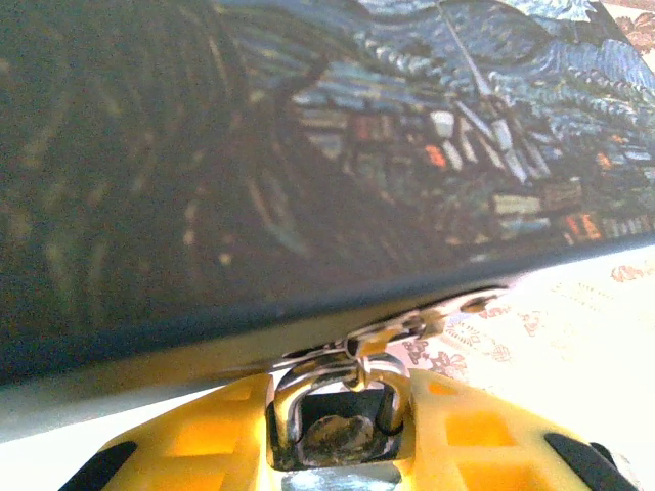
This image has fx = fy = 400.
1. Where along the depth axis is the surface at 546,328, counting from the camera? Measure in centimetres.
about 60.8 cm
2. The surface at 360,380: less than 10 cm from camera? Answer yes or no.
yes
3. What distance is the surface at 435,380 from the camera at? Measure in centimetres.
about 7.8 cm
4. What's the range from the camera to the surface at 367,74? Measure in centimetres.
about 6.7 cm
